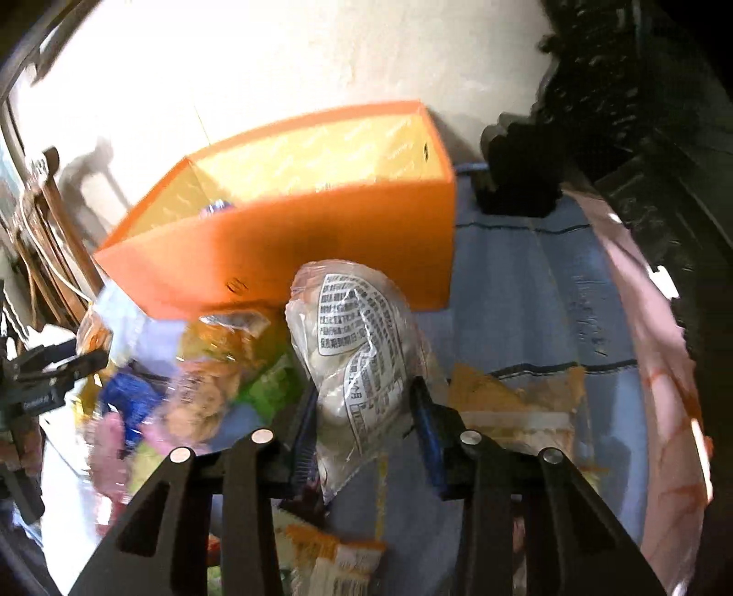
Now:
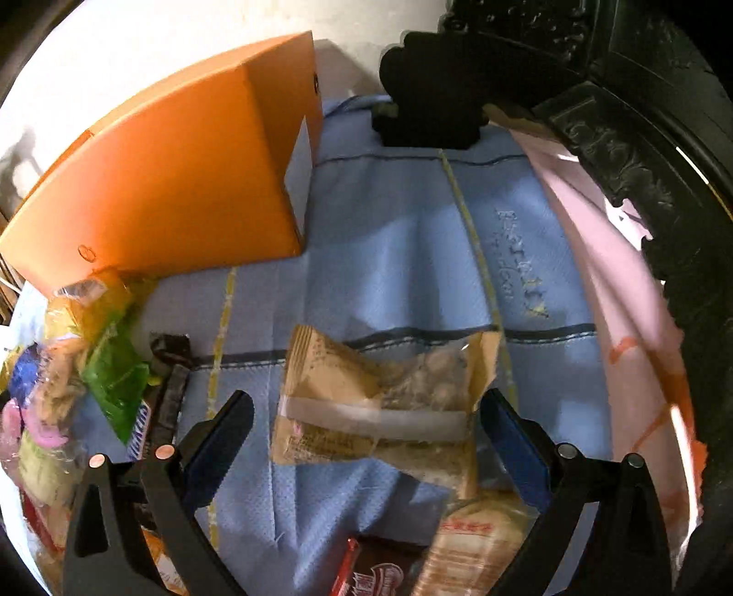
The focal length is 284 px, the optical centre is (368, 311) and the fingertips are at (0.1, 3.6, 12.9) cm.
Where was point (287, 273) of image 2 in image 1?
[438, 322]
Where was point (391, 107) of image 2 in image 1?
[488, 178]
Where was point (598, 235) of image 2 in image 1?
[641, 292]
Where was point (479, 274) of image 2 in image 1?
[565, 325]
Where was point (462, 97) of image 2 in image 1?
[545, 176]
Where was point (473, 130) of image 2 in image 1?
[550, 201]
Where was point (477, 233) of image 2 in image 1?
[560, 294]
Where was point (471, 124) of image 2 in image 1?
[549, 196]
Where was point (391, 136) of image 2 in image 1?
[488, 204]
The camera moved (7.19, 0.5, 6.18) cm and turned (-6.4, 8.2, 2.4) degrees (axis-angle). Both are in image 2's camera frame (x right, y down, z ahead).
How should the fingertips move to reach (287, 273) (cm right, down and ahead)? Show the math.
Match in image 1: (438, 322)
Lens distortion: small
Corrected for the turn = (438, 322) rotated by (6.4, -8.2, -2.4) degrees = (396, 288)
Disparity in x = 396 - 287 = 109 px
Pixels from centre = 396 - 368 = 28 px
Depth = (focal length * move right - pixels from centre * move ahead) / disparity = (284 * 7.19 - 28 * 6.18) / 109 = (2041.96 - 173.04) / 109 = 1868.92 / 109 = 17.1 cm
Right of the camera: about -5.1 cm
Down from the camera: about -2.4 cm
From the fingertips = (right, down, depth) - fingertips = (-5.1, -2.4, 17.1) - (0.1, 3.6, 12.9) = (-5.2, -6.0, 4.2) cm
Is that point where the fingertips would close? no
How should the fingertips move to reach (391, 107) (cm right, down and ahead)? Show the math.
Match in image 1: (488, 178)
Lens distortion: too large to triangulate
Depth: about 20.8 cm
Right of the camera: about 2.1 cm
Down from the camera: about -18.6 cm
From the fingertips = (right, down, depth) - fingertips = (2.1, -18.6, 20.8) - (0.1, 3.6, 12.9) = (2.0, -22.2, 7.9) cm
Is that point where the fingertips would close? no
